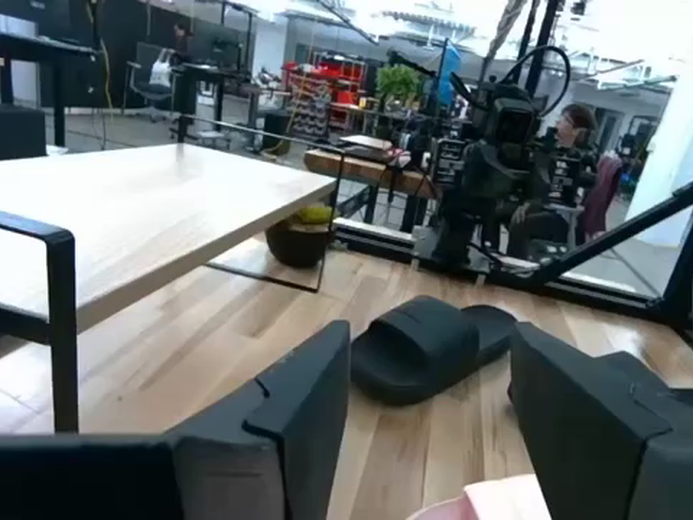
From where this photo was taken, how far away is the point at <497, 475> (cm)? 34.2 cm from the camera.
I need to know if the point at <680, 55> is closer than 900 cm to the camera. yes
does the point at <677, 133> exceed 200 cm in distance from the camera yes
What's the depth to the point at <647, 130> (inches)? Looks like 149.0 in.
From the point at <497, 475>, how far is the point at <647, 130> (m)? About 4.437 m.
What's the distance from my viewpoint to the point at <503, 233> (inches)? That's 29.8 in.
